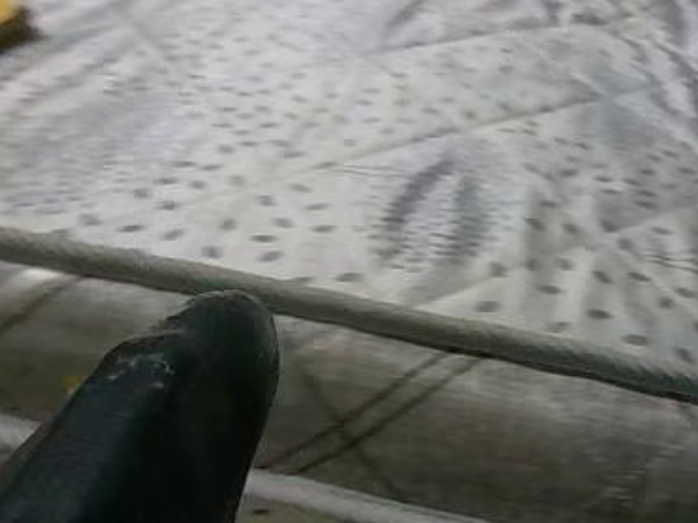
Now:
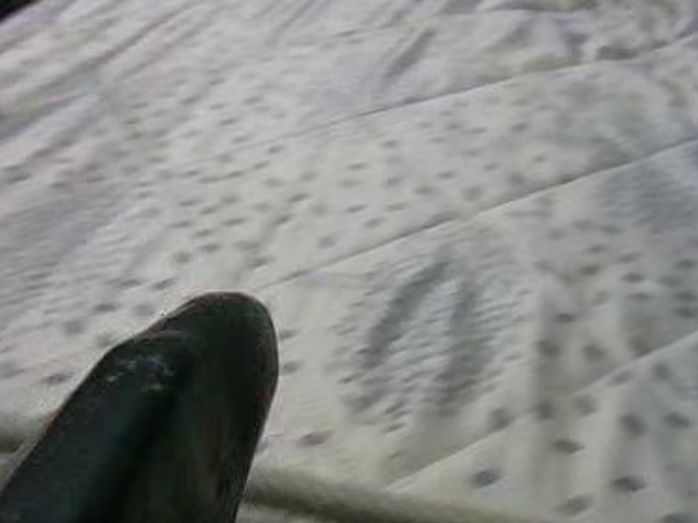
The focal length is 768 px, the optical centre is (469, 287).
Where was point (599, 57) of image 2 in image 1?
[573, 21]
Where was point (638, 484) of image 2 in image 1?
[607, 315]
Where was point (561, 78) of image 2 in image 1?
[541, 35]
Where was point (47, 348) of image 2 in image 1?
[122, 206]
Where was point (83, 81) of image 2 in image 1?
[118, 14]
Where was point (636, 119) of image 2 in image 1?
[605, 69]
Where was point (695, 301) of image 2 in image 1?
[652, 198]
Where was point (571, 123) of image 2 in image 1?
[549, 68]
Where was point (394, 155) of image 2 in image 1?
[400, 83]
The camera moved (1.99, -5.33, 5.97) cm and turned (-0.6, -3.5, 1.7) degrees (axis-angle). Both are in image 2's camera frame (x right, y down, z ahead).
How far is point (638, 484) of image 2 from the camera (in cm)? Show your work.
In image 1: (607, 315)
Lens distortion: small
Without the rotation = (607, 315) rotated by (0.6, 3.5, -1.7) degrees = (657, 302)
Parallax in y = 302 - 484 = -182 px
Pixels from centre = 302 - 287 = 15 px
Depth = (focal length * move down - pixels from centre * move ahead) / parallax = (768 * (-5.33) - 15 * 5.97) / (-182) = (-4093.44 - 89.55) / (-182) = -4182.99 / (-182) = 23.0 cm
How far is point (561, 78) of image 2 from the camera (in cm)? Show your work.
In image 1: (541, 35)
Lens distortion: small
Without the rotation = (541, 35) rotated by (0.6, 3.5, -1.7) degrees = (581, 21)
Parallax in y = 21 - 78 = -57 px
Pixels from centre = 21 - 287 = -266 px
Depth = (focal length * move down - pixels from centre * move ahead) / parallax = (768 * (-5.33) - (-266) * 5.97) / (-57) = (-4093.44 - (-1588.02)) / (-57) = -2505.42 / (-57) = 44.0 cm
